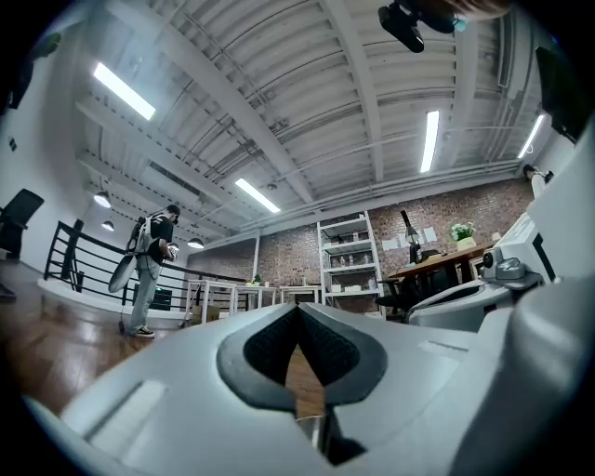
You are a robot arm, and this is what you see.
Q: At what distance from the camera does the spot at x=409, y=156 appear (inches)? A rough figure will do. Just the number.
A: 86
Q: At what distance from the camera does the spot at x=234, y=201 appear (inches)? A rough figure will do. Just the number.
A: 139
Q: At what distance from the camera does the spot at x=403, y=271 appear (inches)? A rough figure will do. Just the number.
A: 30
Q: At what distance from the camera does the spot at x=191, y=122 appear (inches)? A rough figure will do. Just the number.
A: 63
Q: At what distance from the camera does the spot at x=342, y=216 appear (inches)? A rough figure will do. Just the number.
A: 132
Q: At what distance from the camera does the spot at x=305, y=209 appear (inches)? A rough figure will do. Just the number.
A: 138
